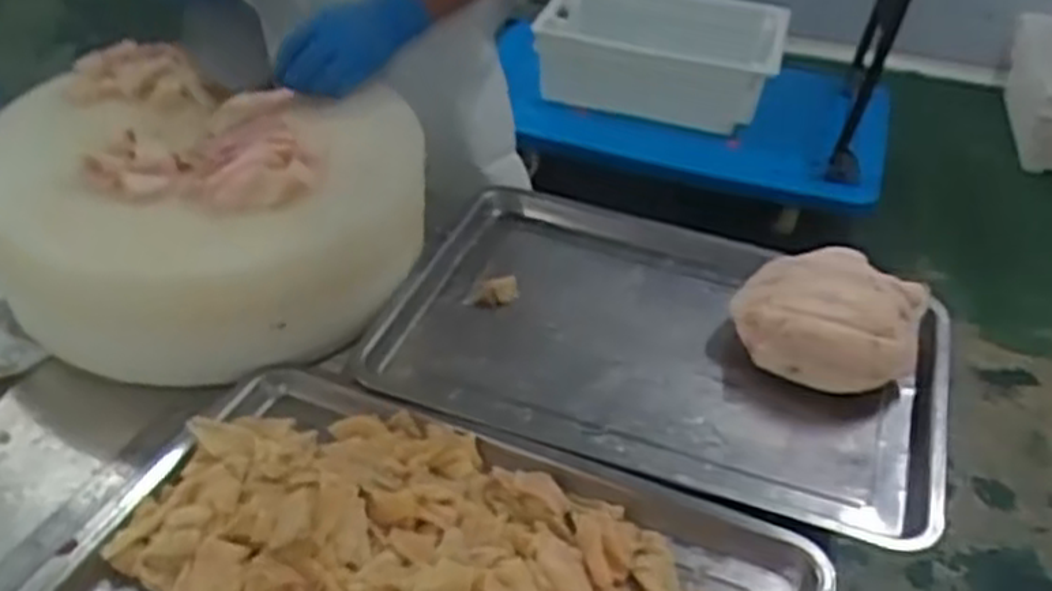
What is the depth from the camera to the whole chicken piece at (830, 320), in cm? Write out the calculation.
Edge pixels: (729, 307), (928, 307)
Real size across the view ≈ 18.4 cm
Size in pixels = 928 − 729 = 199 px
Focal length ≈ 980 px
Depth = focal length × real size ÷ size in pixels = 980 × 18.4 ÷ 199 = 90.6 cm
